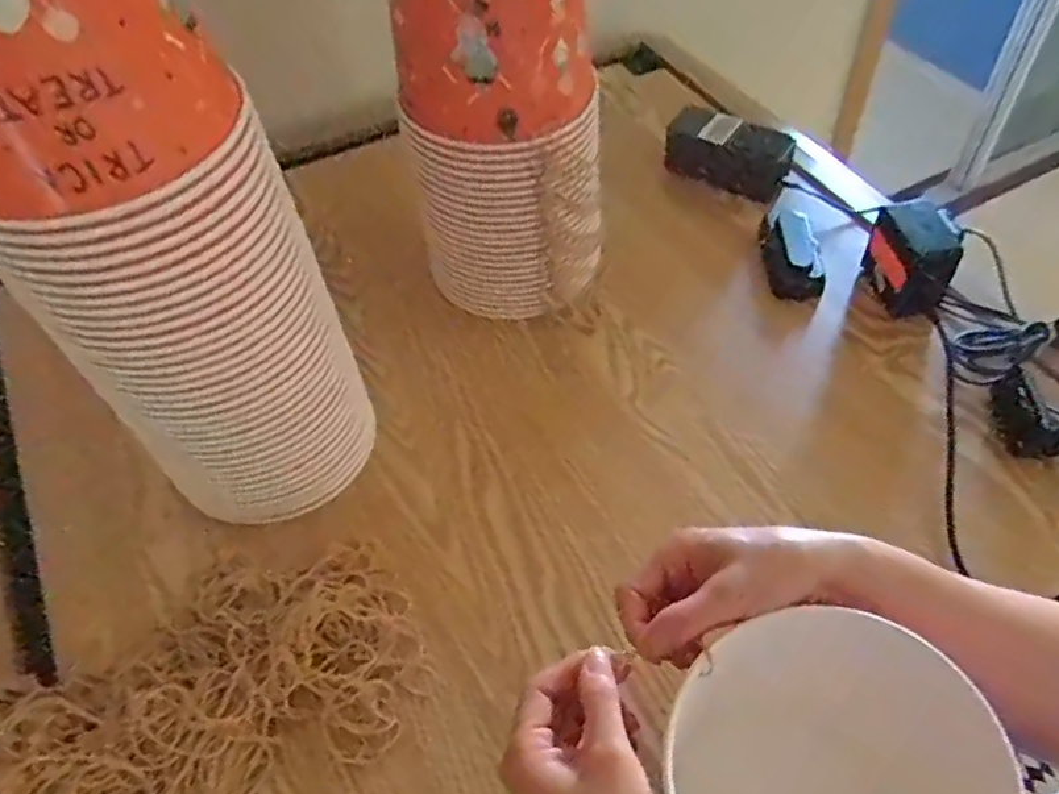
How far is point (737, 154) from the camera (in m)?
0.785
